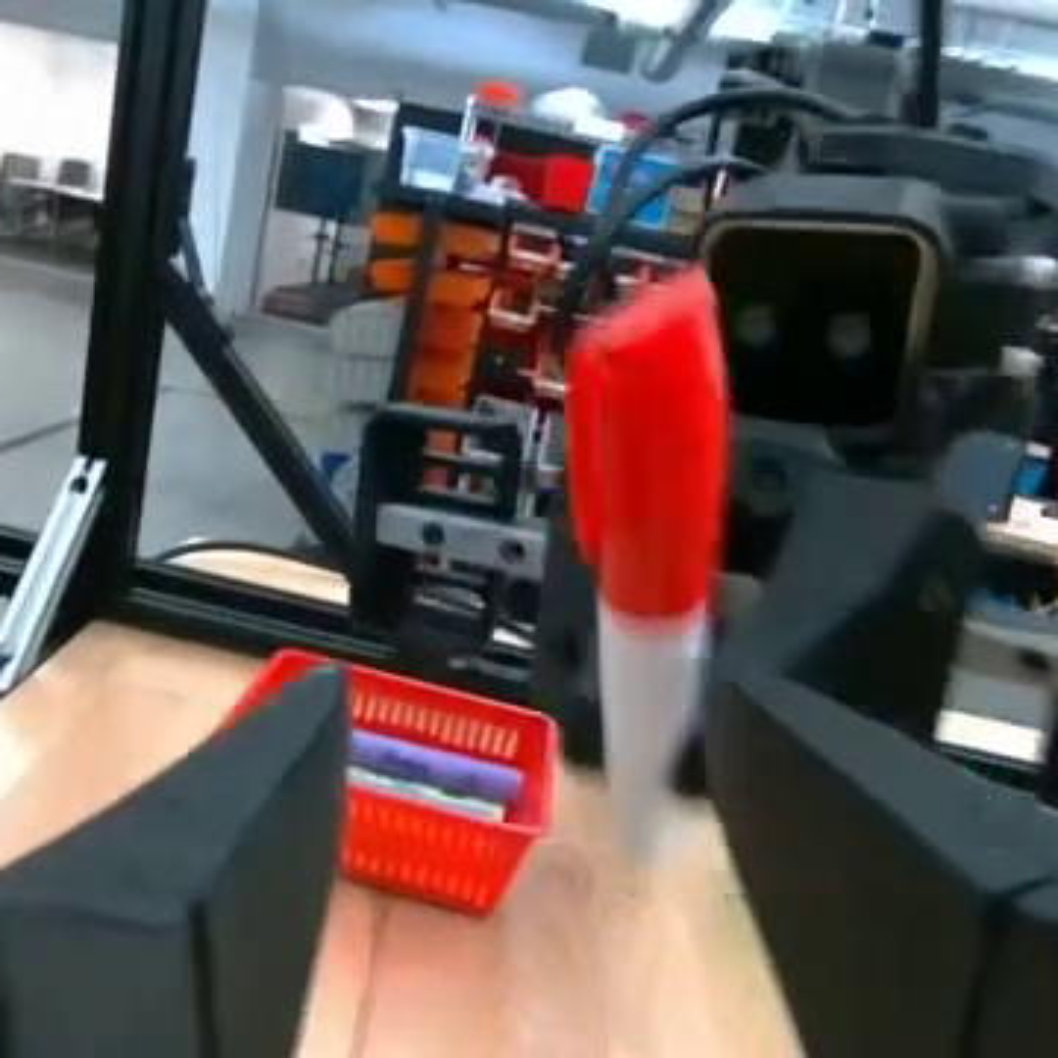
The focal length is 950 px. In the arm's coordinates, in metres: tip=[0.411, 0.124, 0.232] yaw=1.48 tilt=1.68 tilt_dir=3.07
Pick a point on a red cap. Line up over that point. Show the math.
Red cap: pixel (653, 504)
Where the gripper would land: (519, 694)
Offset right in the picture ≈ 0.011 m
Offset up in the picture ≈ 0.004 m
Picture right, in the arm's axes = (cos(yaw), sin(yaw)) = (cos(1.48), sin(1.48)) = (0.091, 0.996)
Picture up, in the arm's axes = (-sin(yaw), cos(yaw)) = (-0.996, 0.091)
Move = offset right · picture right + offset up · picture up = 0.011 · (0.091, 0.996) + 0.004 · (-0.996, 0.091) = (-0.003, 0.011) m
Target = tip + move = (0.411, 0.124) + (-0.003, 0.011) = (0.408, 0.135) m
Distance to move = √((-0.003)² + 0.011²) = 0.011 m
Lined up already (within 0.02 m)? 0.011 < 0.02, so yes
